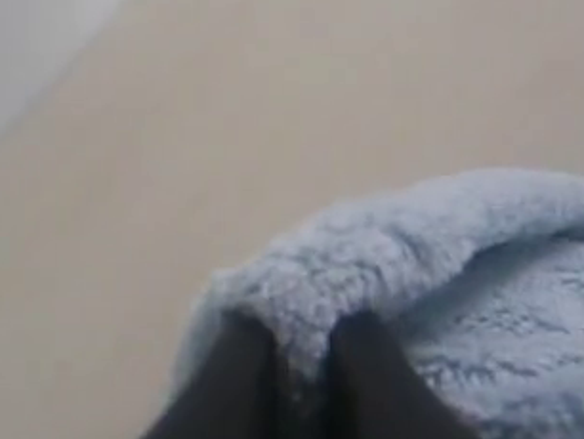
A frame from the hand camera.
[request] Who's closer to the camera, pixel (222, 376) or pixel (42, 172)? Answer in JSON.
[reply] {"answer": "pixel (222, 376)"}
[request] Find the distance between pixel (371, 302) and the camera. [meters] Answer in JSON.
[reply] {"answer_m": 0.124}
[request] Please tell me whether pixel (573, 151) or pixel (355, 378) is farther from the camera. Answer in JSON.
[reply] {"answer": "pixel (573, 151)"}
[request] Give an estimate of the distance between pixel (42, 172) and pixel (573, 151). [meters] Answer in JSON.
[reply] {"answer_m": 0.341}
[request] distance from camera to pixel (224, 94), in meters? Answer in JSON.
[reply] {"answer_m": 0.569}
